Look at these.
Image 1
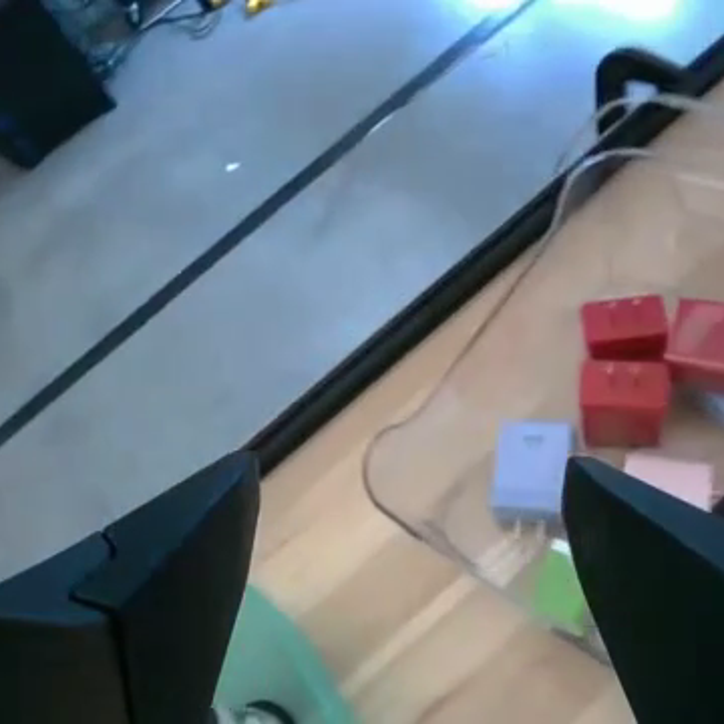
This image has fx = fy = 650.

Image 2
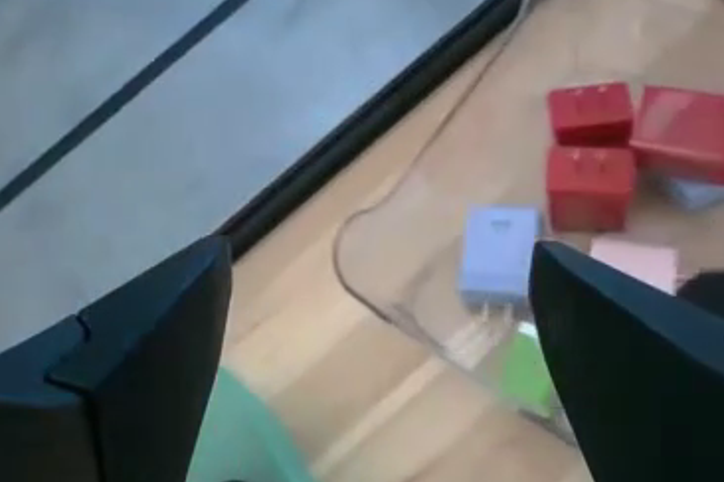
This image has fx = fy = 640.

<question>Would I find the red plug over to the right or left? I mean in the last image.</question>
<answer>right</answer>
